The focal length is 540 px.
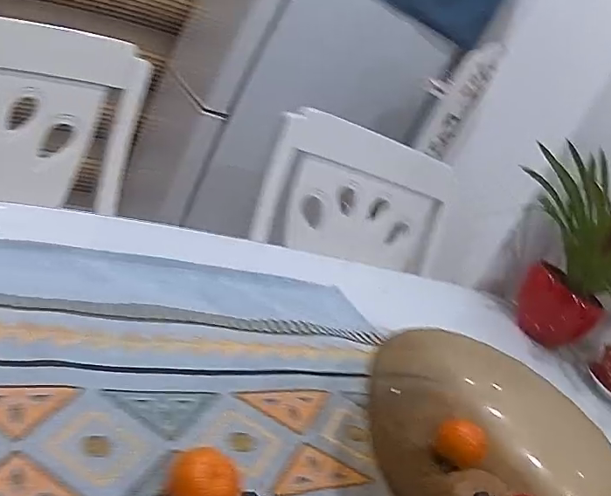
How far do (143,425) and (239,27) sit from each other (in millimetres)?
1010

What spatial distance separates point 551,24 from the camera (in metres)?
0.911

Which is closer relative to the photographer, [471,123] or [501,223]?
[501,223]

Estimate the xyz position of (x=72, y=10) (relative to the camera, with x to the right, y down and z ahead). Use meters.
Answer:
(-0.730, -0.781, 1.476)

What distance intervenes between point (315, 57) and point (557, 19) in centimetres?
53.2

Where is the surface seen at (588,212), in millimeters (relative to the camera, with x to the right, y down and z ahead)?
(450, -76, 791)

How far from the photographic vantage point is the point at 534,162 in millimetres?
895

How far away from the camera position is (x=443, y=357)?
473 millimetres

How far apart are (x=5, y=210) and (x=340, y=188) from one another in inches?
19.41

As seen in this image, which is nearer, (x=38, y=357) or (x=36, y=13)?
(x=38, y=357)

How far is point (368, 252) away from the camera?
2.947 ft

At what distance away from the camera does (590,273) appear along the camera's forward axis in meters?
0.806

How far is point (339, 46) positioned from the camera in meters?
1.202

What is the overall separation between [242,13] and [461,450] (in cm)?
104.6

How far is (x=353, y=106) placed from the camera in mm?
1296

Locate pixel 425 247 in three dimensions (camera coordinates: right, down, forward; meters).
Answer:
(0.214, -0.004, 0.961)

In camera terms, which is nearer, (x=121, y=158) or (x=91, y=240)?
(x=91, y=240)

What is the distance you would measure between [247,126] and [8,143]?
0.681 meters

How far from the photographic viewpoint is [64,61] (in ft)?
2.012

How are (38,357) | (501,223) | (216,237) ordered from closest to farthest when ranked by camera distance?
(38,357) → (216,237) → (501,223)

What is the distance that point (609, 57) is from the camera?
0.798 meters

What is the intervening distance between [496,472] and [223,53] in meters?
1.035

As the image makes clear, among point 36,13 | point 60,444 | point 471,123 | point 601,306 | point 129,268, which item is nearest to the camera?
point 60,444
